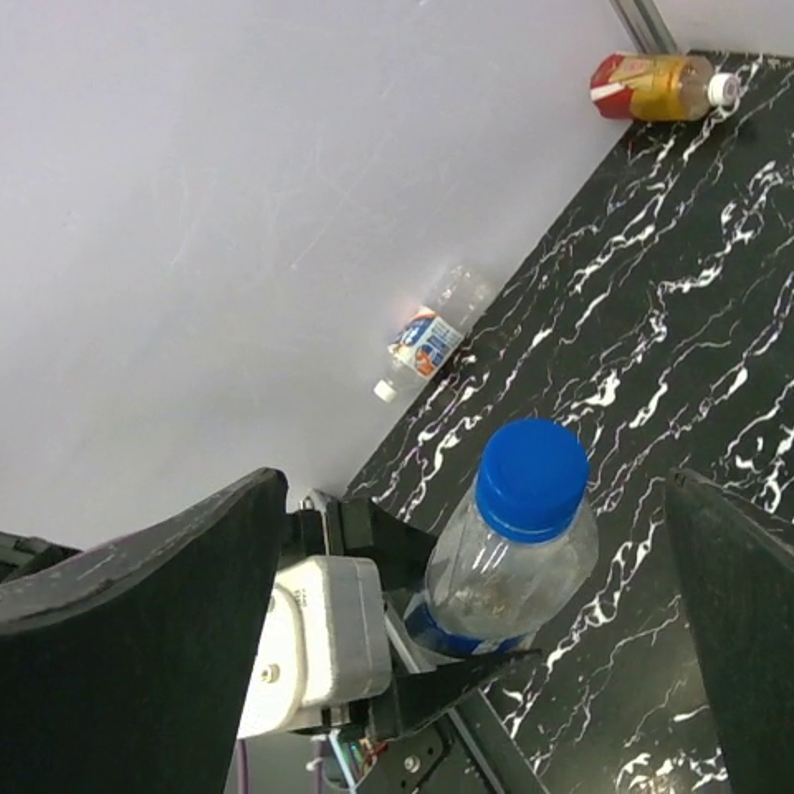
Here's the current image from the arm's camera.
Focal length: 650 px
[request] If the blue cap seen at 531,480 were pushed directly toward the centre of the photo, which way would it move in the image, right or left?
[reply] Left.
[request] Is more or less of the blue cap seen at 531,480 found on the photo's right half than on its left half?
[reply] More.
